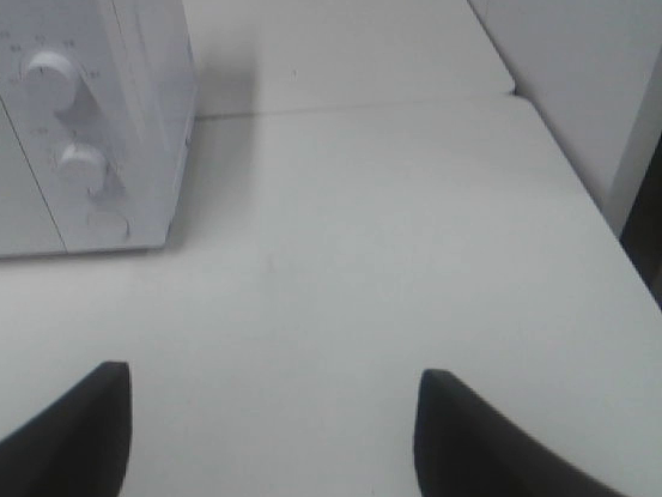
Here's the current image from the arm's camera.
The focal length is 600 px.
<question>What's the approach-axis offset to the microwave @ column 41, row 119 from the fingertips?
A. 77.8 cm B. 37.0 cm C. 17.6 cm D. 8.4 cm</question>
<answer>B.</answer>
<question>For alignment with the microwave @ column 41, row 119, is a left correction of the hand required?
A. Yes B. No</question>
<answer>A.</answer>
